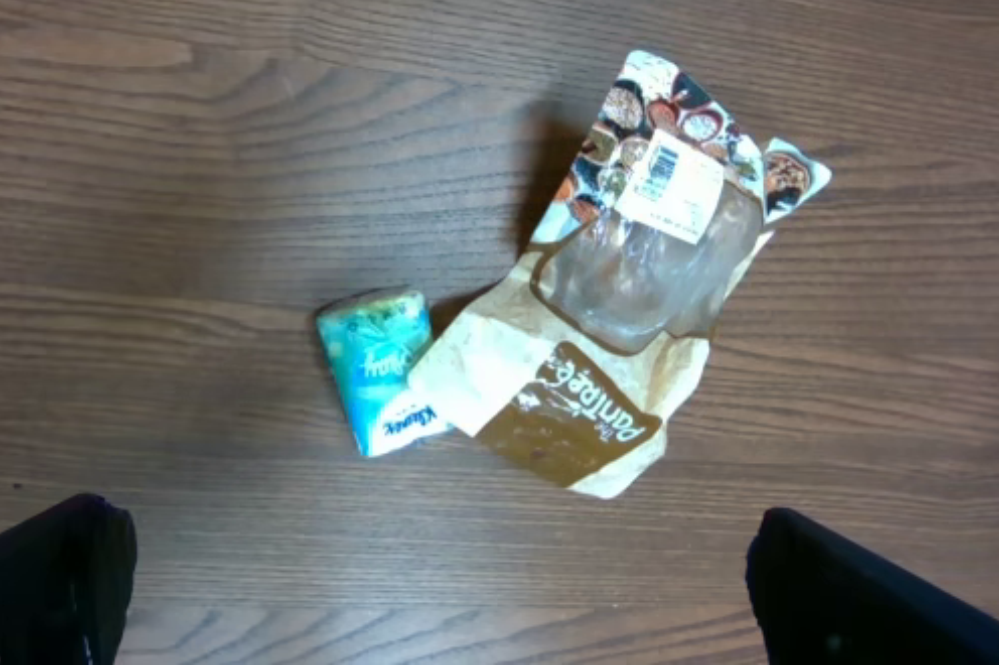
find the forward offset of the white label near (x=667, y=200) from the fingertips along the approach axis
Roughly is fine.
22 centimeters

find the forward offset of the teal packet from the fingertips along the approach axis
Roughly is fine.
20 centimeters

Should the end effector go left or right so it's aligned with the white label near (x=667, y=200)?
right

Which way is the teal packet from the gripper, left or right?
left

